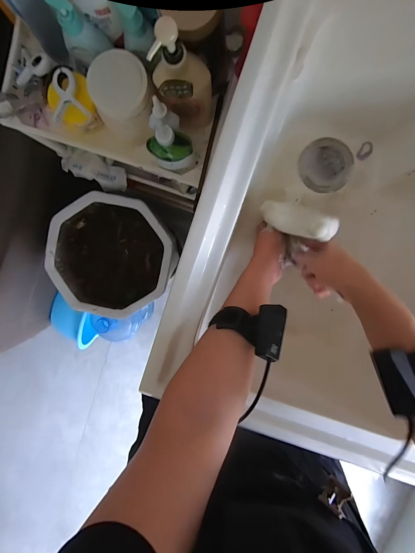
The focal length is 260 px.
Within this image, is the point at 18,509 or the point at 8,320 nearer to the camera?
the point at 8,320

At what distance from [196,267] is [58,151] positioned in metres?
0.63

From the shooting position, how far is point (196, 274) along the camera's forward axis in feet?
1.16

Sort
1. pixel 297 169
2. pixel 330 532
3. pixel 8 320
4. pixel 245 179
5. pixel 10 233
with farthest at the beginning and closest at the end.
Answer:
1. pixel 8 320
2. pixel 10 233
3. pixel 297 169
4. pixel 245 179
5. pixel 330 532

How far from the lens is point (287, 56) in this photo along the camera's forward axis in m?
0.33

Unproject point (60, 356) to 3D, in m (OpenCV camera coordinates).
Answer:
(-0.740, 0.405, 1.332)

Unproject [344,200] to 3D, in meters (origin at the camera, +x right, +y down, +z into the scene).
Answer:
(0.288, -0.159, 0.555)

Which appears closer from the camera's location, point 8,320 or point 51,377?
point 8,320

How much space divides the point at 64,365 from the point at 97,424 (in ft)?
1.13

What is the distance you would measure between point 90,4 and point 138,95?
0.410ft

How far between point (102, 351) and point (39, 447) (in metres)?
0.64

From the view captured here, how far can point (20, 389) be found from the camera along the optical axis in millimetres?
1360

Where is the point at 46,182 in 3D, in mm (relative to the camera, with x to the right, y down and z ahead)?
(-436, -254, 717)

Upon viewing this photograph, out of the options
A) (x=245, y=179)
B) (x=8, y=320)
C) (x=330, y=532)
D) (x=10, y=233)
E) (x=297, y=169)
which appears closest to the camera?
(x=330, y=532)

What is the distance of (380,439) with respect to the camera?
14.37 inches

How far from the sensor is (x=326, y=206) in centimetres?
56.4

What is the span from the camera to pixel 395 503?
1285 millimetres

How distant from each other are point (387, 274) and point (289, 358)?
0.27 meters

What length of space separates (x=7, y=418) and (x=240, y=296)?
1.67m

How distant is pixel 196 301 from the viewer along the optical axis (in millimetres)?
363

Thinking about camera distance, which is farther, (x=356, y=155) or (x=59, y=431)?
(x=59, y=431)

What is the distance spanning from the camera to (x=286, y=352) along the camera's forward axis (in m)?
0.62

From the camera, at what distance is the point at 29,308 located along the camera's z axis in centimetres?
84.1
